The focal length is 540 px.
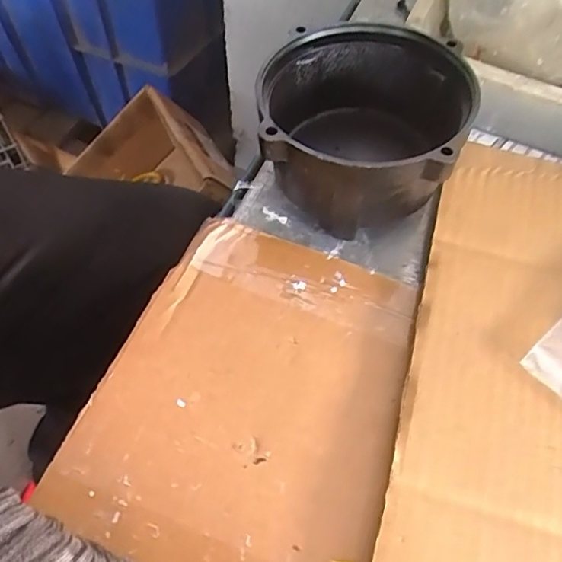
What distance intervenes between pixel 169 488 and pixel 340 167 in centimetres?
18.9

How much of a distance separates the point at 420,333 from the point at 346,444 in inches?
2.99

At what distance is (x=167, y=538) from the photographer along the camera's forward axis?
252 mm

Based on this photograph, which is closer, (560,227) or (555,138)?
(560,227)

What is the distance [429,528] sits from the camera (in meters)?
0.249

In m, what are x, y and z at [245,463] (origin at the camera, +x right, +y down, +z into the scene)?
(-0.018, 0.092, 0.272)

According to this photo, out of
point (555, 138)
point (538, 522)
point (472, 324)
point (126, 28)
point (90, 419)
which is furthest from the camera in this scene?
point (126, 28)

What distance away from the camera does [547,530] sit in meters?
0.251

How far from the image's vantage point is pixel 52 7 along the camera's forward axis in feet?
2.520

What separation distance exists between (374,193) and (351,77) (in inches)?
4.53

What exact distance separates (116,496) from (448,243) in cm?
23.8

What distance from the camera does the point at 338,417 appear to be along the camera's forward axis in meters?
0.282

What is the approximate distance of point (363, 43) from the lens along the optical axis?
0.368 metres

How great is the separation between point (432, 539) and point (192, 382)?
0.141 m

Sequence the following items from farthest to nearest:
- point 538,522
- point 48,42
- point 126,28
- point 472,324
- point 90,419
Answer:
point 48,42, point 126,28, point 472,324, point 90,419, point 538,522

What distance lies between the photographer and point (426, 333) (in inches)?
11.93

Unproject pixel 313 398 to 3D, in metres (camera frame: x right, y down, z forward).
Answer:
(0.017, 0.063, 0.288)

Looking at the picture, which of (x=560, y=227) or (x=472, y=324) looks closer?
(x=472, y=324)

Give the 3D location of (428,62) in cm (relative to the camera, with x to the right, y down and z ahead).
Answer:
(9.7, -14.5, 35.4)

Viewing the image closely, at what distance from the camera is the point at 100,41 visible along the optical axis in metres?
0.790

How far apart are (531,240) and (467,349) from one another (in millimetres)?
94

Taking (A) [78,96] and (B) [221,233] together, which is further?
(A) [78,96]

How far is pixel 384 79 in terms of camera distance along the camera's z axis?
385 millimetres
